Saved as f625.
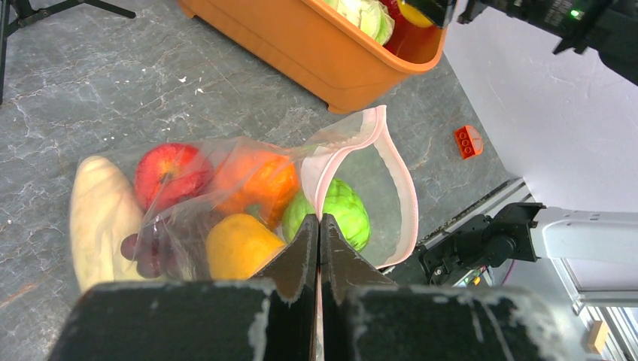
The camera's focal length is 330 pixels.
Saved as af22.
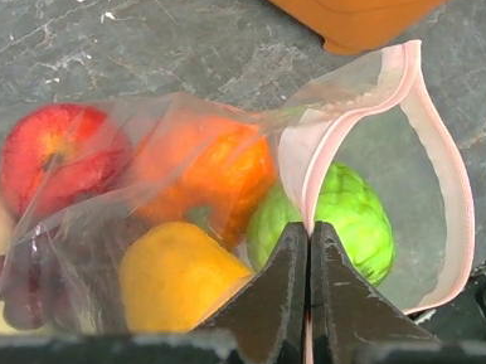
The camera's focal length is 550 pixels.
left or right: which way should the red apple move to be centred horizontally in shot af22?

Right

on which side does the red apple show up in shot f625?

Left

